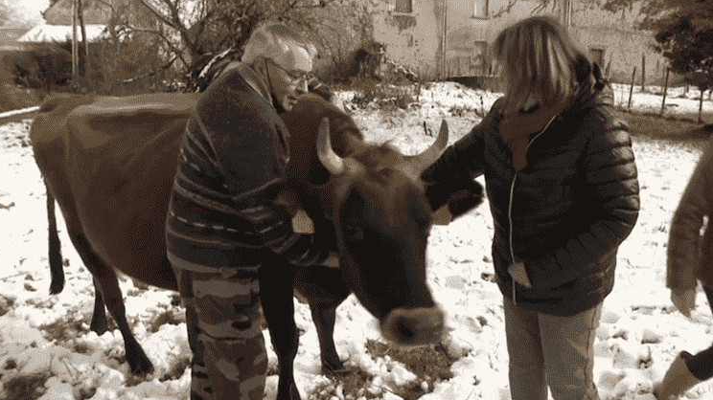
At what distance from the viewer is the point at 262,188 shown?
1965 mm

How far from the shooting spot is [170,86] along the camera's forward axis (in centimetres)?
1007

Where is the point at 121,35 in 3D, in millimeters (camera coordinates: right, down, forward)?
(-5051, -3528, 10125)

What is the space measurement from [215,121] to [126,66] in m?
9.73

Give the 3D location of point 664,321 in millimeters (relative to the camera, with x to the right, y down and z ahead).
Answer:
(2415, 950, 3695)

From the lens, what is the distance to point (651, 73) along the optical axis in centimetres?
2178

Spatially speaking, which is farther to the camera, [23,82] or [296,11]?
[23,82]

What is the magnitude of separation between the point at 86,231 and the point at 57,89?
1408cm

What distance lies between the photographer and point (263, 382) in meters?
2.43

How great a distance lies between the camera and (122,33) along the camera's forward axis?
9984 mm

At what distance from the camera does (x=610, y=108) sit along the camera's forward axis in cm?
180

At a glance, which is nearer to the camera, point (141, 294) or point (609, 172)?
point (609, 172)

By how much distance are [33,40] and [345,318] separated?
19.0 m

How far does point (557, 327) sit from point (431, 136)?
23.9ft

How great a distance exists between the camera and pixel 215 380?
2.31 metres

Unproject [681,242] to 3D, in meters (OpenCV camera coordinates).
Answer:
(1.51, 0.20, 2.19)

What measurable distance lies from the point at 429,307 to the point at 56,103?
12.7 ft

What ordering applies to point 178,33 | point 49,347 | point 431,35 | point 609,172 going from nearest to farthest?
point 609,172
point 49,347
point 178,33
point 431,35

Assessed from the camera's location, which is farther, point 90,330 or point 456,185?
point 90,330

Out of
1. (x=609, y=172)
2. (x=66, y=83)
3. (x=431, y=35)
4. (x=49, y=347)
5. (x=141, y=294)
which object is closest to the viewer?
(x=609, y=172)

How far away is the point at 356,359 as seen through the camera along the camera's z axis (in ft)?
11.1

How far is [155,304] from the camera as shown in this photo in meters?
4.23

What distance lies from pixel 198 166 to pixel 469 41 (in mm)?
19615
